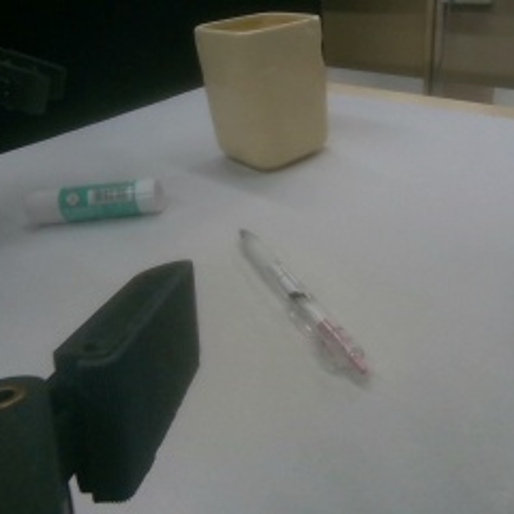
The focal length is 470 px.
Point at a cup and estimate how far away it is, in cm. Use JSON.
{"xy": [258, 48], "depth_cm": 34.2}
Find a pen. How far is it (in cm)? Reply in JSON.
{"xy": [324, 328], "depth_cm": 23.3}
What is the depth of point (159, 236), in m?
0.326
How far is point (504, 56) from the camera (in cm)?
161.0
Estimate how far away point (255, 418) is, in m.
0.195
